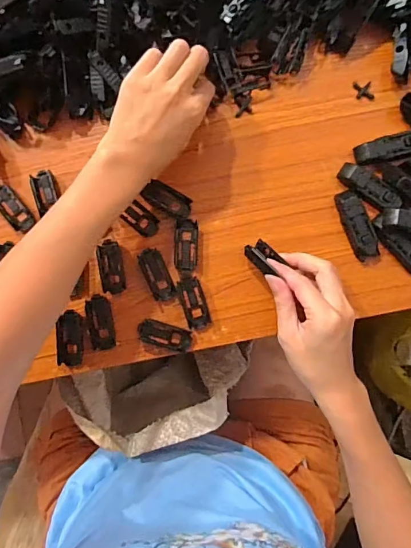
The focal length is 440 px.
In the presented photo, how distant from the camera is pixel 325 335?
35.8 centimetres

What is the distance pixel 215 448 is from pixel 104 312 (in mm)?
219

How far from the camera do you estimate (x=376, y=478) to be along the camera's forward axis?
37.4cm

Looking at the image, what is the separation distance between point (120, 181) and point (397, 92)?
0.291 meters

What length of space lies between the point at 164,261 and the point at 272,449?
0.289 m

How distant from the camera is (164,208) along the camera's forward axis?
41.6cm

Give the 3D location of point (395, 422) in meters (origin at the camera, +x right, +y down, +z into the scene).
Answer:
(0.436, 0.339, 1.028)

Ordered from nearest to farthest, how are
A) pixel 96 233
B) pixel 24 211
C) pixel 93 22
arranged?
1. pixel 96 233
2. pixel 93 22
3. pixel 24 211

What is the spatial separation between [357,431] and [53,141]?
0.383 meters

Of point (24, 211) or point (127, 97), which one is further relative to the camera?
point (24, 211)

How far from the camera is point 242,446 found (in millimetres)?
530

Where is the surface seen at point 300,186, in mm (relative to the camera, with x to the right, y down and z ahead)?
(91, -86, 425)

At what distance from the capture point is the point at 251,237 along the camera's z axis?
417 mm

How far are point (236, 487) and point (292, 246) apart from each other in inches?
9.96

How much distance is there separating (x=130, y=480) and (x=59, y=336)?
18.2cm

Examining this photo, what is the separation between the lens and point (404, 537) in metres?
0.367

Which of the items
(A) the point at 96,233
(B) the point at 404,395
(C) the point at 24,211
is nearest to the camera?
(A) the point at 96,233

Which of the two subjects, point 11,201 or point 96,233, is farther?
point 11,201

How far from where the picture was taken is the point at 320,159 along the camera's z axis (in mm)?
427

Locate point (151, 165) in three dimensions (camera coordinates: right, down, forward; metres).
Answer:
(-0.044, -0.089, 0.357)

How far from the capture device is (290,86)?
1.406 feet

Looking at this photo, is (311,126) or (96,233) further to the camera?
(311,126)

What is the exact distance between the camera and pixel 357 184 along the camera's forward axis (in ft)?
1.339
